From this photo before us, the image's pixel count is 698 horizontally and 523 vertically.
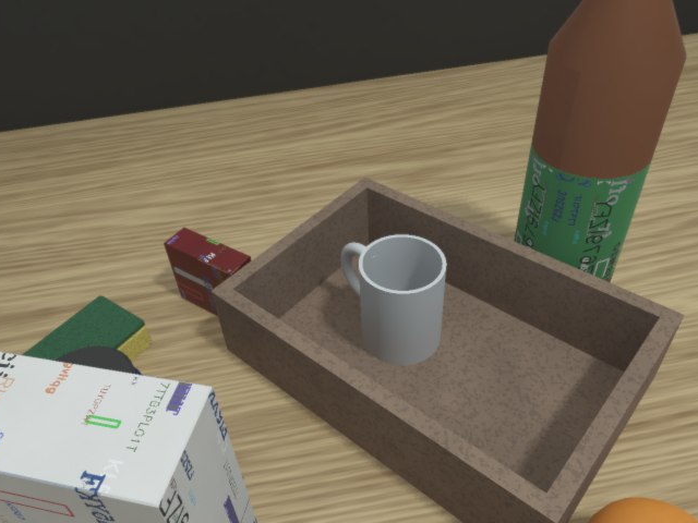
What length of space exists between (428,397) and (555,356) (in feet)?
0.383

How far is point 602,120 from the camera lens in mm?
417

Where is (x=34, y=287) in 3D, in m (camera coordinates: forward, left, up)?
(0.617, 0.324, -0.026)

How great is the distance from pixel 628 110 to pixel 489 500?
0.269m

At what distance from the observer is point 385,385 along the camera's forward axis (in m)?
0.505

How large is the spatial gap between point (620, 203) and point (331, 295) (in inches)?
10.35

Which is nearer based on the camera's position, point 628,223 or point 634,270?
point 628,223

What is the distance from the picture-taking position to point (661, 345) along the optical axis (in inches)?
17.04

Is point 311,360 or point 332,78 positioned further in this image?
point 332,78

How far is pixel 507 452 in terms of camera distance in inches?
17.95

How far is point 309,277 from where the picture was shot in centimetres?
57.6

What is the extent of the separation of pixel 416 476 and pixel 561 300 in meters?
0.190

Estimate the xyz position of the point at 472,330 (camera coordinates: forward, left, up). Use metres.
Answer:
(0.545, -0.110, -0.062)

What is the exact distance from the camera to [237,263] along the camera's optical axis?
1.709ft

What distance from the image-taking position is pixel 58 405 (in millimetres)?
263

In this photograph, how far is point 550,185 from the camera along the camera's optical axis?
18.54 inches

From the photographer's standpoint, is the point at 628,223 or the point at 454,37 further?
the point at 454,37
